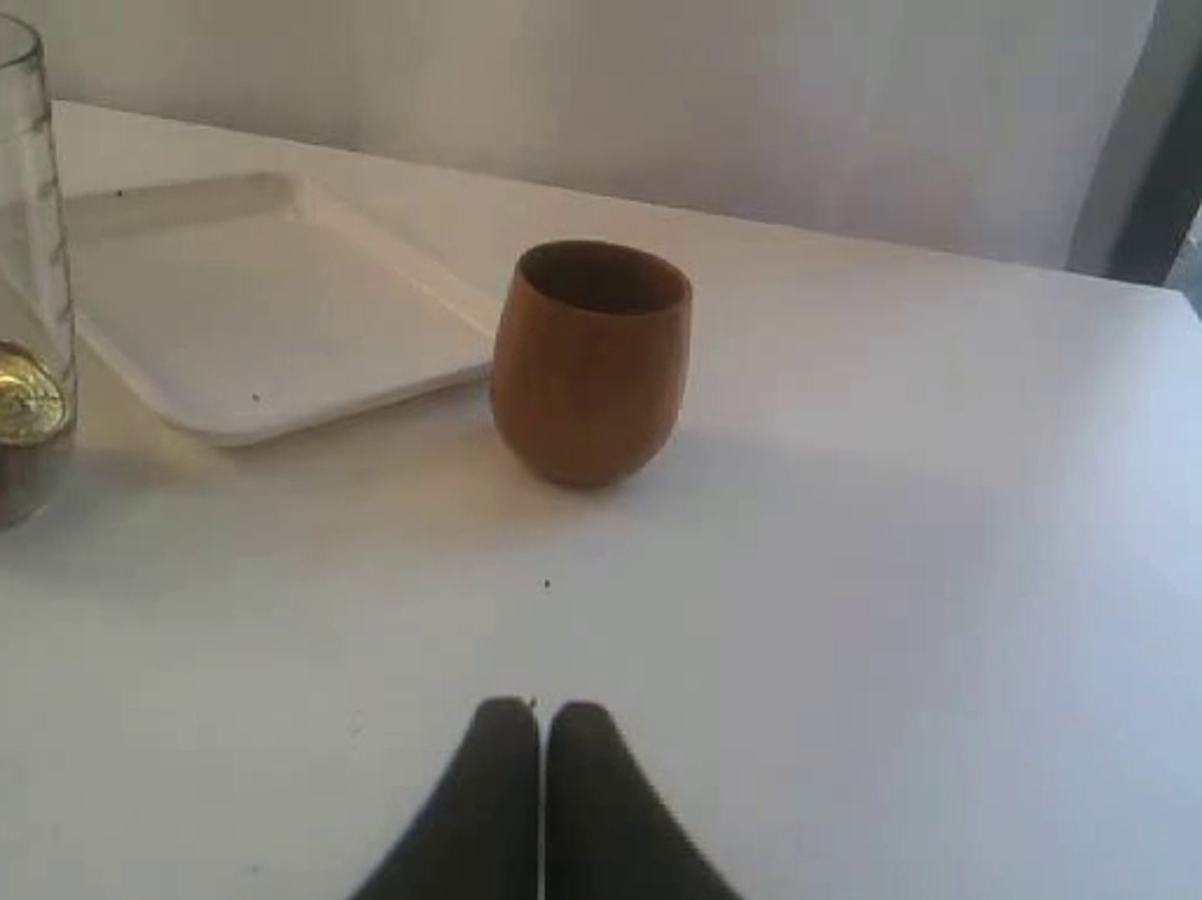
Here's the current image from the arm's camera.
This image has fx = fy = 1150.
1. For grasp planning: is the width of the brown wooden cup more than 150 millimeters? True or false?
False
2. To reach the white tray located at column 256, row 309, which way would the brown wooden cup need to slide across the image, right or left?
Left
